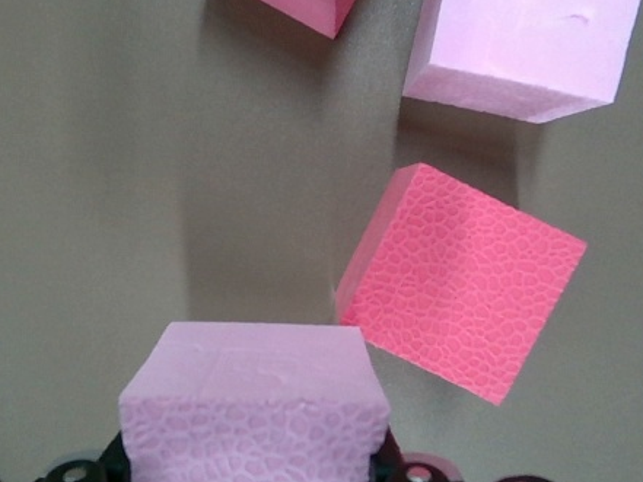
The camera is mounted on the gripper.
(1) Is the camera closer to the point at (602, 444) than to the point at (509, 257)? Reply YES or NO.
Solution: NO.
(2) In terms of distance from the camera, does the point at (85, 248) exceed the point at (598, 19)? Reply YES or NO.
Solution: YES.
(3) Which would the camera see as farther away: the point at (330, 28) or the point at (502, 324)?
Solution: point at (330, 28)
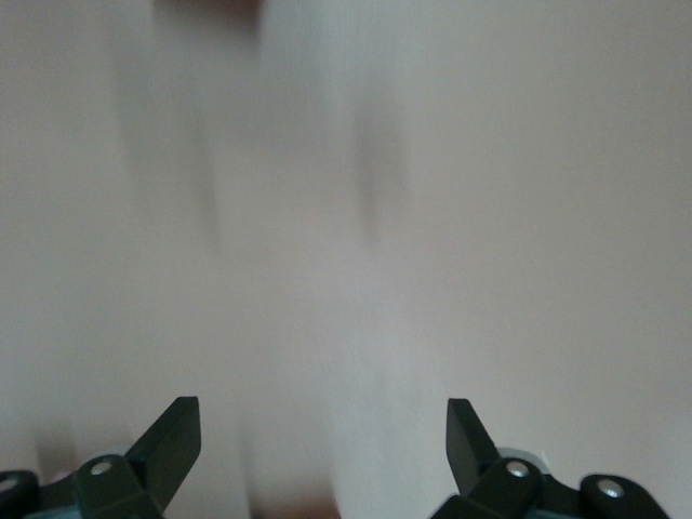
(4) Is the camera closer to the point at (369, 502) than to the point at (374, 43)? Reply YES or NO.
Solution: NO.
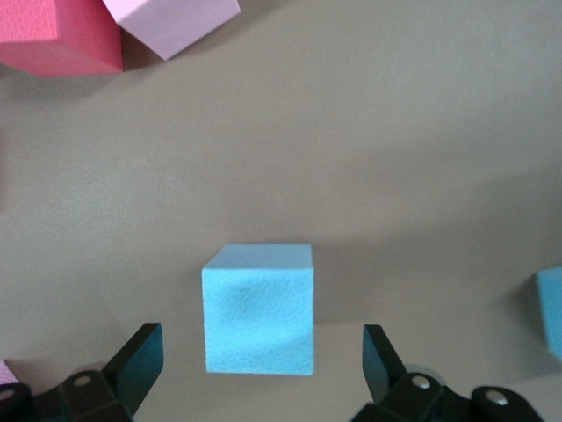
(5) Is the camera closer to the point at (108, 341) than to the point at (515, 54)? Reply YES or NO.
Solution: NO.
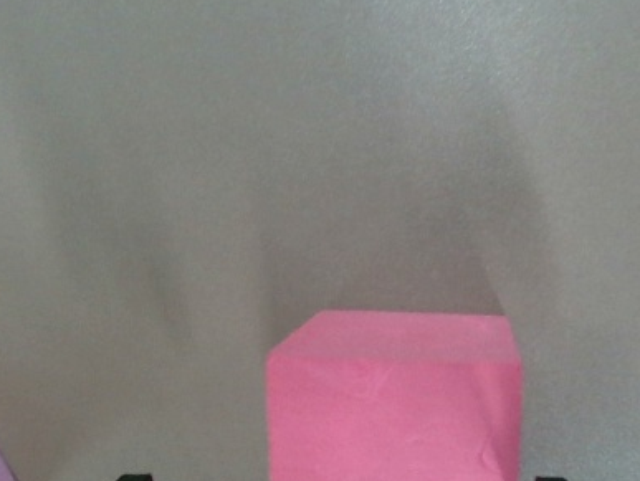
(6) Is the camera closer to the point at (240, 361) than to the point at (458, 412)? Reply YES or NO.
Solution: NO.
